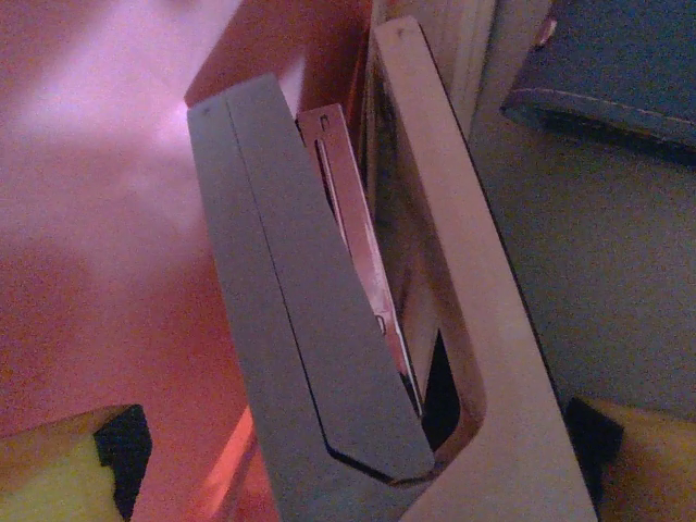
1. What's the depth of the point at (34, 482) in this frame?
About 62 mm.
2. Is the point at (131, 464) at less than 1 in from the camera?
no
